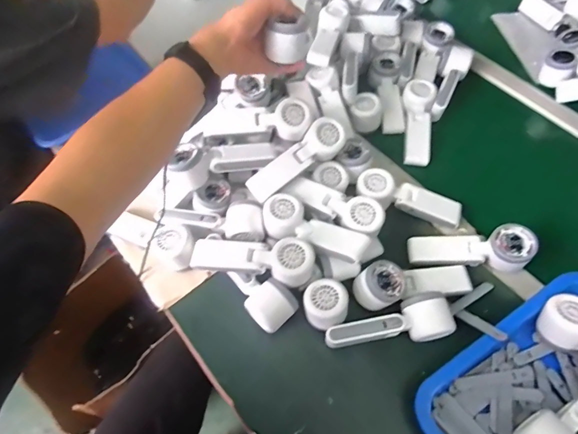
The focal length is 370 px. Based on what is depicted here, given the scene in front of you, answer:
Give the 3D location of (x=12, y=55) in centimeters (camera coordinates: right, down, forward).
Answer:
(-39.4, -23.0, 52.9)

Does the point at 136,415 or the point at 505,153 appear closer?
the point at 136,415

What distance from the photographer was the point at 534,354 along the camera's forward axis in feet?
1.645

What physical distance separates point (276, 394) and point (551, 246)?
746 millimetres

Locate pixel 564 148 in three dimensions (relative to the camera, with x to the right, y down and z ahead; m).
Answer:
(0.619, -0.154, 0.835)

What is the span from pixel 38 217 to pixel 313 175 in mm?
384

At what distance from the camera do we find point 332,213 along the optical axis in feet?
1.777

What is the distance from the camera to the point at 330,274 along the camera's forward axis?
0.520 m

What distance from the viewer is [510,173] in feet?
3.008

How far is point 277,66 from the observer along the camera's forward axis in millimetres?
527

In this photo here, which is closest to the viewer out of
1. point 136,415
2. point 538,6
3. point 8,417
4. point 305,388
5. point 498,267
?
point 305,388

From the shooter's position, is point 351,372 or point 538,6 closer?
point 351,372

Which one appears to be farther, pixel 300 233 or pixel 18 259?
pixel 300 233

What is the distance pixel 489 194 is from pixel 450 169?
11.6 cm

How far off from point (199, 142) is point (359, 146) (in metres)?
0.269

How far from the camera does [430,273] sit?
1.808ft

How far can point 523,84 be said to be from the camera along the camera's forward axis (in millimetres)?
766

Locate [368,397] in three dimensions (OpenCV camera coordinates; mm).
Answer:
(103, 236, 485)

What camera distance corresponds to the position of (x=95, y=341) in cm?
115.2

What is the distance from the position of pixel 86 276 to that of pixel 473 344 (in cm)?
86.2

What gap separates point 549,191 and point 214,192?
77.8 cm

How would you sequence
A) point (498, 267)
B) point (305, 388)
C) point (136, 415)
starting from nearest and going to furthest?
point (305, 388) < point (498, 267) < point (136, 415)

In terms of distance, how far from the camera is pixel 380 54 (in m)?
0.738
